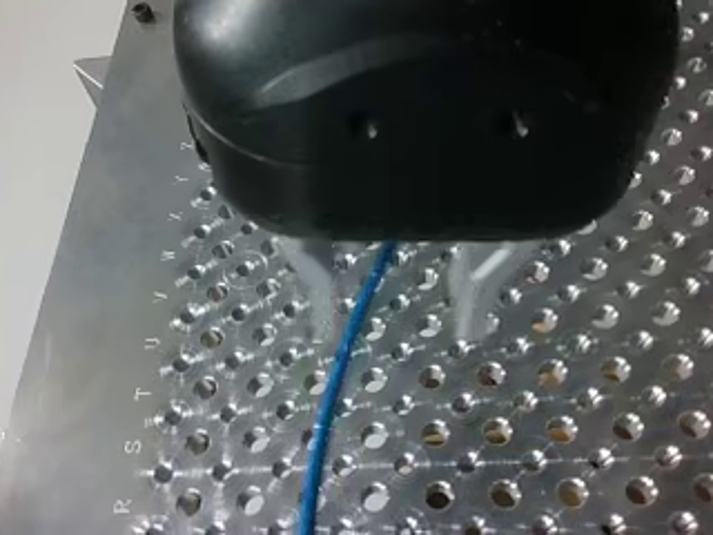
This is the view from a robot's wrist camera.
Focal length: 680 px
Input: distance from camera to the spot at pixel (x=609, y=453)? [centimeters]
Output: About 21.1 centimeters
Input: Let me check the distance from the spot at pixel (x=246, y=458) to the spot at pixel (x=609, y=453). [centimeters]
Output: About 11.6 centimeters
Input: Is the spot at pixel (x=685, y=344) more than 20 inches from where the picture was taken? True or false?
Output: False
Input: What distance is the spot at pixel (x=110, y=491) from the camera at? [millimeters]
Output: About 223 millimeters
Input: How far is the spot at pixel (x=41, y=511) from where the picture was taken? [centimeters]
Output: About 22.2 centimeters
